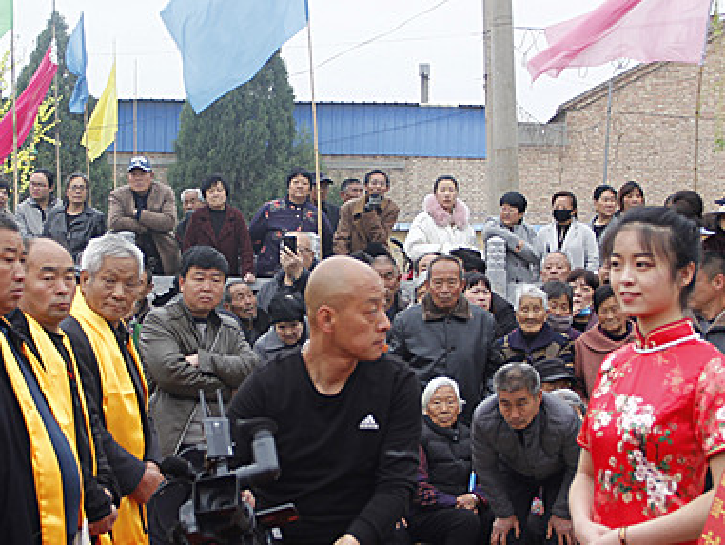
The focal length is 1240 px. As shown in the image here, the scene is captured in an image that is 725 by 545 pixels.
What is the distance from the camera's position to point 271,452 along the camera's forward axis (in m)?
3.28

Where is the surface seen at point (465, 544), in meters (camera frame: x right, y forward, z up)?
(0.61, 7.36, -1.62)

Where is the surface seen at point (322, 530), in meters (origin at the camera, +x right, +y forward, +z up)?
(-0.12, 3.53, -0.74)

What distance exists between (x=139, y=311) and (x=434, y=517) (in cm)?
322

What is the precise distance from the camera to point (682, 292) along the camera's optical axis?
3327 millimetres

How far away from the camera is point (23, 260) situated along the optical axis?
13.4 ft

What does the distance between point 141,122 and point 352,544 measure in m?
29.0

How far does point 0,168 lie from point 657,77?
1629 centimetres

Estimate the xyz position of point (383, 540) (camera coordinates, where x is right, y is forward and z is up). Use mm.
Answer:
(60, 3546, -772)

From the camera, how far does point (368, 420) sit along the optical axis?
3.54m

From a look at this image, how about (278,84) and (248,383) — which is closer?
(248,383)

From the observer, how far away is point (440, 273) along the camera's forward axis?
25.7ft

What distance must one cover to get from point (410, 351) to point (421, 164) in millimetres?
23311

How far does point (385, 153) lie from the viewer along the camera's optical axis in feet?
103

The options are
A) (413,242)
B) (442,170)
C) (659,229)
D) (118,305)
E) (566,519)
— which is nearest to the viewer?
(659,229)

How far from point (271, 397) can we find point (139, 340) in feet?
11.4

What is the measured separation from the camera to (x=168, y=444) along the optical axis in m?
6.54

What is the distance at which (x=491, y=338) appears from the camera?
26.5 feet

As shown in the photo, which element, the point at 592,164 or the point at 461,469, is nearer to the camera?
the point at 461,469

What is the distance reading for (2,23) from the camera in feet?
40.7

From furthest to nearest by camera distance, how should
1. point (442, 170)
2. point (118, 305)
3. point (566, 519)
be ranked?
point (442, 170) → point (566, 519) → point (118, 305)

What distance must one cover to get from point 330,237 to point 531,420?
183 inches

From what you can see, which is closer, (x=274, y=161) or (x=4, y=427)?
(x=4, y=427)
